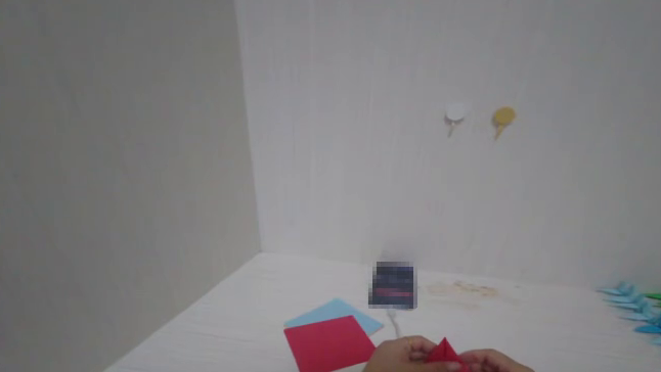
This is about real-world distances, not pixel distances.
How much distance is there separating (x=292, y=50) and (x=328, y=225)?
14.73 inches

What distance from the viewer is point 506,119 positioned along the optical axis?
0.49 m

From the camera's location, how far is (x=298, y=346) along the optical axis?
0.37 m

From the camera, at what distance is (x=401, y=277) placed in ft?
1.86

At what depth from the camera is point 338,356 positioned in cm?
34.8

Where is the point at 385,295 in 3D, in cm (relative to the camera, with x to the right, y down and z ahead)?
(9.2, 24.2, 49.2)

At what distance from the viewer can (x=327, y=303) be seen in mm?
471

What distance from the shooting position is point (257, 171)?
24.93 inches

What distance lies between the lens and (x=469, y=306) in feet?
1.51

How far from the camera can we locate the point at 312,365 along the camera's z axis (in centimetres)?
33.5

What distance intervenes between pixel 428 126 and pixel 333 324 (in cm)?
42.6

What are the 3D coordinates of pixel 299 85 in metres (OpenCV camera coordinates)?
(-0.043, -0.198, 0.564)

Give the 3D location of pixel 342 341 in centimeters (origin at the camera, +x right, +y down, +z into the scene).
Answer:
(1.5, 27.2, 37.8)

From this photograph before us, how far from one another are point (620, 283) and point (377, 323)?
0.50 meters

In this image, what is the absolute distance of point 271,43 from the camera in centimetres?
55.8
